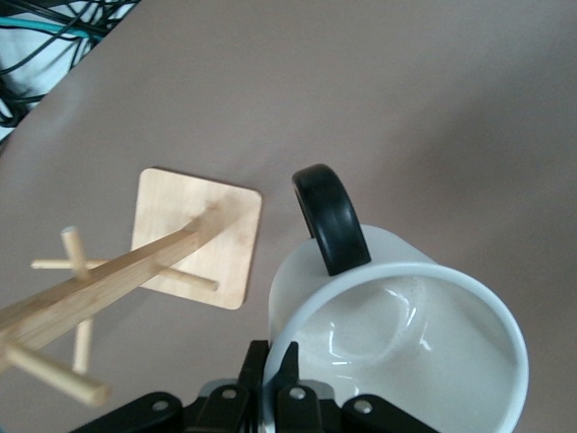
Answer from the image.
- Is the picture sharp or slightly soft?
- Slightly soft and grainy
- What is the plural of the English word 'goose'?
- The plural of 'goose' is 'geese'.
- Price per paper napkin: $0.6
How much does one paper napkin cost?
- $0.6
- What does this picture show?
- A black gripper is at the rim of a white mug with a black handle, next to a wooden mug tree on a plain greyish-brown surface.
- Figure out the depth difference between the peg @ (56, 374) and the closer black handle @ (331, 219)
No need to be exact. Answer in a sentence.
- The peg @ (56, 374) is 7 centimeters farther back.
